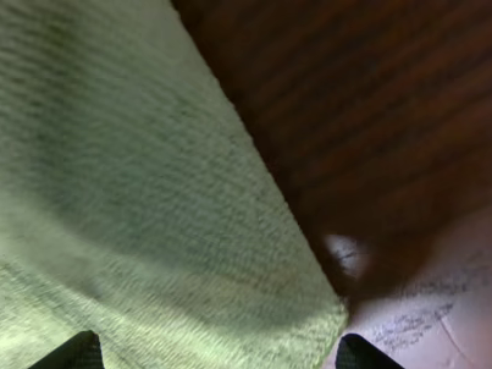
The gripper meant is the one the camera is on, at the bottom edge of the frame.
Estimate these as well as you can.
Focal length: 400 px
<question>If I'm looking through this camera, how far away is the cloth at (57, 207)?</question>
<answer>9.9 cm</answer>
<question>Where is the cloth left-right relative to the gripper fingers, and how far?</question>
<answer>4.0 cm left</answer>
<question>Up or down, and how much, to bring the fingers in line with the cloth in the wrist camera picture?</question>
<answer>3.2 cm up</answer>
